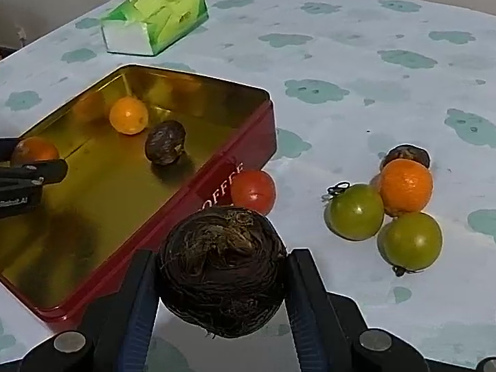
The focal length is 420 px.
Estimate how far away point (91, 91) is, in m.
0.393
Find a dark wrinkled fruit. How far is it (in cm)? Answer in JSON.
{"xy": [222, 271], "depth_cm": 11.3}
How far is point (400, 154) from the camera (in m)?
0.294
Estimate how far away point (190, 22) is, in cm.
58.4
